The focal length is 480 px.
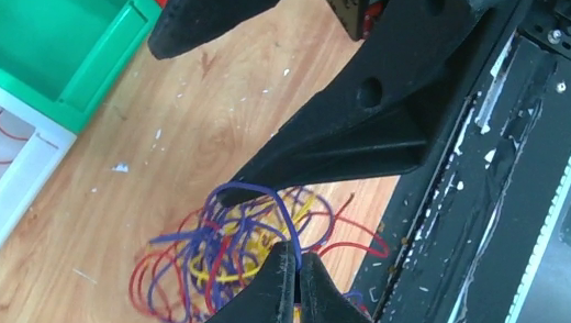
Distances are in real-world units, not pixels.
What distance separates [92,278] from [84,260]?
0.64 inches

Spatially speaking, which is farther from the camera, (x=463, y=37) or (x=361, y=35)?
(x=361, y=35)

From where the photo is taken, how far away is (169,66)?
1.378 feet

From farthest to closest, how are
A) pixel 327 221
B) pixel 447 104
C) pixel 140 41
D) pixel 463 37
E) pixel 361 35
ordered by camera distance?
pixel 327 221 → pixel 140 41 → pixel 361 35 → pixel 447 104 → pixel 463 37

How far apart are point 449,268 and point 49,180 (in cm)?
36.3

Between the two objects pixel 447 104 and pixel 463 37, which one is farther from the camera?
pixel 447 104

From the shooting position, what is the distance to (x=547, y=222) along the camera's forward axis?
458mm

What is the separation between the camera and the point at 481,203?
0.452 m

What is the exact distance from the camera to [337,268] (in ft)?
1.390

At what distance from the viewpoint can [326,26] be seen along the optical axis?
0.447 m

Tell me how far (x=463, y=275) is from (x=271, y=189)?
1.087ft

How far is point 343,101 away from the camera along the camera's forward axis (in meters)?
0.139

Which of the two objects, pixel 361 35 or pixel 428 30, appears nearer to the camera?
pixel 428 30

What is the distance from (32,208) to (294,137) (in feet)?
1.043

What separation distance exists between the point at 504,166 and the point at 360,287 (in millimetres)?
186

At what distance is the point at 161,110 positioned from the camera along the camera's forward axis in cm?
41.5

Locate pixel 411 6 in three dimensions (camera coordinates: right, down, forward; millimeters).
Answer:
(30, -36, 113)

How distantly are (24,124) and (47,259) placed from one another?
0.112 meters

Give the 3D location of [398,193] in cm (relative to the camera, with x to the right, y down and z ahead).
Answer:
(10.7, 3.1, 44.8)

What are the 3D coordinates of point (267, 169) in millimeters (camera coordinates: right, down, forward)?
(-6, 3, 165)

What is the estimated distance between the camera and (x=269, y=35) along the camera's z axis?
1.436 feet

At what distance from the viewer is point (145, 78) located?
16.35 inches

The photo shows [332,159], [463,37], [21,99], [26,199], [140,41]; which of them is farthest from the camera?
[140,41]
